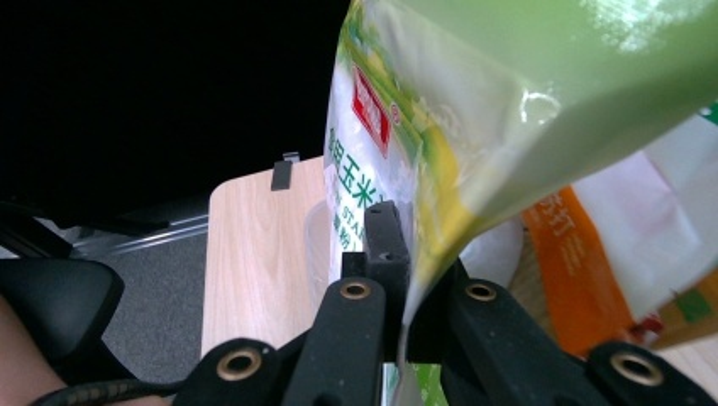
distance from the spot at [244, 252] to the spot at [95, 374] (inches)? Answer in JSON.
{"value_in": 8.7}
Does the spot at [305, 188] sit beyond the 9 in mark from the camera? Answer in JSON.
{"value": true}
Between the spot at [93, 239] and the spot at [95, 374], what's closest to the camera? Answer in JSON.
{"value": "spot at [95, 374]"}
Depth of the spot at [244, 252] from the viewer (inches)? Answer in JSON.
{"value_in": 14.7}
What distance separates the spot at [55, 330] from the spot at [239, 261] (inches)? Answer in JSON.
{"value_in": 6.0}
Compare the depth of the spot at [513, 376] and the spot at [239, 261]; which is closer to the camera? Answer in JSON.
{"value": "spot at [513, 376]"}
